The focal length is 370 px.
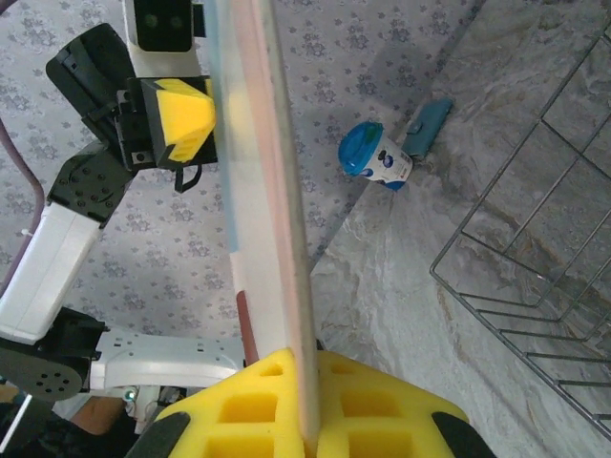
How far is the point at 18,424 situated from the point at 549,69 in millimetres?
839

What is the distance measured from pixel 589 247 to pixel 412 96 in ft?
1.705

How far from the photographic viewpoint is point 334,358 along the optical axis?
0.086 m

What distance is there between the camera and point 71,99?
1.093 ft

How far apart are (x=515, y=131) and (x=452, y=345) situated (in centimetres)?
29.0

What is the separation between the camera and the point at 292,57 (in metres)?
0.690

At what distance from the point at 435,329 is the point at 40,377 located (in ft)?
1.539

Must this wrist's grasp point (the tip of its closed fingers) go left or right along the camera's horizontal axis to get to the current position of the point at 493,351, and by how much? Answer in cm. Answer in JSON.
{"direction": "right", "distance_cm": 19.3}

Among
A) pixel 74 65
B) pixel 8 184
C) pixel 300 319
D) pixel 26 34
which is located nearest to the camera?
pixel 300 319

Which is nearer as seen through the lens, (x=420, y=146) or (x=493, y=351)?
(x=493, y=351)

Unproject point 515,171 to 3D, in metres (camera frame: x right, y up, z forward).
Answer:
(0.258, 0.072, 0.460)

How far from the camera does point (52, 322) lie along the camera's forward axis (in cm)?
43.2

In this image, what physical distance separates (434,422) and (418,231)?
1.730 ft

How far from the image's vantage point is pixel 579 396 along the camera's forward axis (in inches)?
12.03

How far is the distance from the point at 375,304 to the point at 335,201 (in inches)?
12.07

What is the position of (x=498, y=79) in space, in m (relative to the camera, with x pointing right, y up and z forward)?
(0.288, 0.225, 0.555)

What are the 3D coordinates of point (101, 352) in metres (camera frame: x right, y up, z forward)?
(-0.253, -0.152, 0.456)

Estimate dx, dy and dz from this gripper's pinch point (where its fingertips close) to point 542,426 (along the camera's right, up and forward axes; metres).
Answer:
(0.203, -0.135, 0.225)

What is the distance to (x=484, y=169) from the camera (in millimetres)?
504

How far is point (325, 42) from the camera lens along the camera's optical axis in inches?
27.31

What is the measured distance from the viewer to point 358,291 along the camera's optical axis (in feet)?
2.074

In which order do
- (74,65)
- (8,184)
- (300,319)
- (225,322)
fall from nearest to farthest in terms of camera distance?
(300,319), (74,65), (8,184), (225,322)

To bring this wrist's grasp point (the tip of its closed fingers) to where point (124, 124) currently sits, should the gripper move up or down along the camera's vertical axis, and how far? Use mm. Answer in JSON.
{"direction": "up", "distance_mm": 113}

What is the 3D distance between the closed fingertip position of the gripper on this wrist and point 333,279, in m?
0.629

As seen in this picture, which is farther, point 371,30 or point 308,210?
point 308,210

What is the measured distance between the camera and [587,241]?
0.341 metres

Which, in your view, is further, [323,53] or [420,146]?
[323,53]
